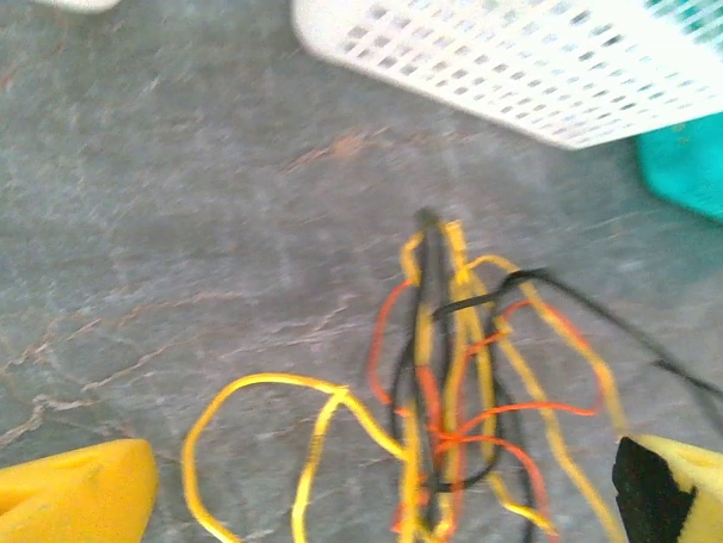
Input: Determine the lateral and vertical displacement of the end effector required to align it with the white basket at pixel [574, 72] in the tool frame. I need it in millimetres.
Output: The in-plane displacement from the gripper axis to the white basket at pixel [574, 72] amounts to 82 mm to the right and 68 mm up.
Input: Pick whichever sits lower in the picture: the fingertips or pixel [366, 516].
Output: In the picture, pixel [366, 516] appears lower than the fingertips.
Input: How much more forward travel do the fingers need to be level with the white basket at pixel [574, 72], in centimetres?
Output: The along-axis distance from the fingertips to the white basket at pixel [574, 72] works out to 15.4 cm.
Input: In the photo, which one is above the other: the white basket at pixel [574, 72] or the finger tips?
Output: In the photo, the white basket at pixel [574, 72] is above the finger tips.
